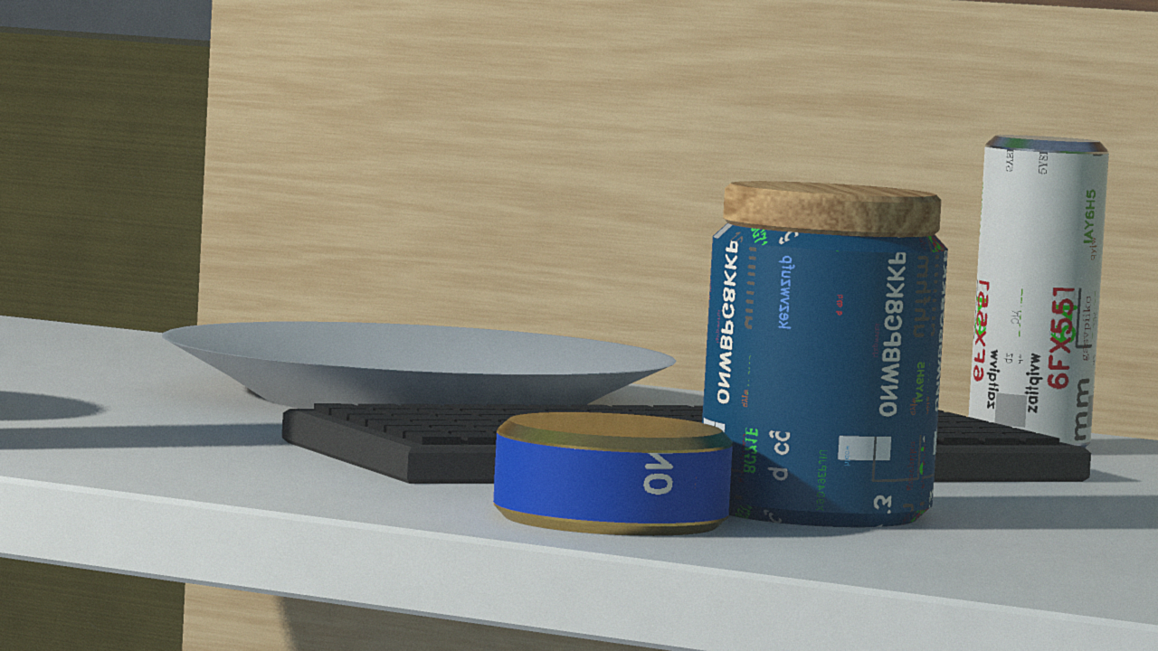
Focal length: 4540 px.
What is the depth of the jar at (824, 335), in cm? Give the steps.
Actual size ≈ 12.6 cm
Endpoints: (813, 525), (833, 183)
Size in pixels = √((833 - 813)² + (525 - 183)²) = 343 px
Distance from the camera = focal length × actual size / size in pixels = 4540 × 12.6 / 343 = 166.8 cm
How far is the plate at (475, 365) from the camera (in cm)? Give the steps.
Actual size ≈ 20.3 cm
Endpoints: (211, 365), (670, 365)
Size in pixels = 670 - 211 = 459 px
Distance from the camera = focal length × actual size / size in pixels = 4540 × 20.3 / 459 = 200.8 cm
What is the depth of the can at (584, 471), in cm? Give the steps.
Actual size ≈ 8.4 cm
Endpoints: (494, 467), (729, 480)
Size in pixels = √((729 - 494)² + (480 - 467)²) = 235 px
Distance from the camera = focal length × actual size / size in pixels = 4540 × 8.4 / 235 = 162.3 cm
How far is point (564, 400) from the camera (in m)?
1.955
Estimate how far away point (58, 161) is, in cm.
419.0
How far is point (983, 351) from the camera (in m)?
1.944
